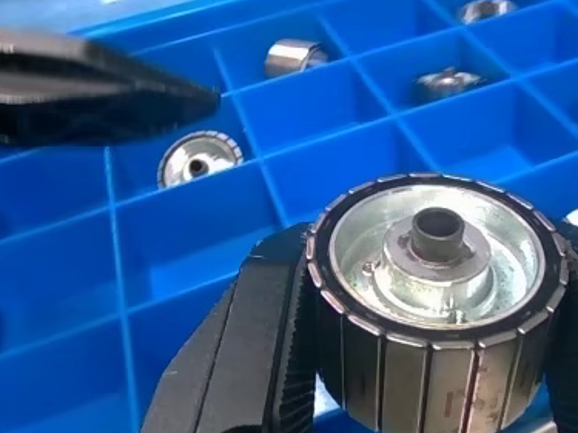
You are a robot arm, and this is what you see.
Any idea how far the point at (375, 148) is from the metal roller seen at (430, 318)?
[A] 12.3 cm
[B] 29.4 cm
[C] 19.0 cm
[C]
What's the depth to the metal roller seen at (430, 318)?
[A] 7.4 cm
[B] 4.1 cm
[A]
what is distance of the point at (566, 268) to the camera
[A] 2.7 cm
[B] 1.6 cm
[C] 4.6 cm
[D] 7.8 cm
[D]
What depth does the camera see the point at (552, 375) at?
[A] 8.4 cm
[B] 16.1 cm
[A]
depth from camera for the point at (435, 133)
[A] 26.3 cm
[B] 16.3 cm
[A]
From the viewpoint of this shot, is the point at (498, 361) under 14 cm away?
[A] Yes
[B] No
[A]
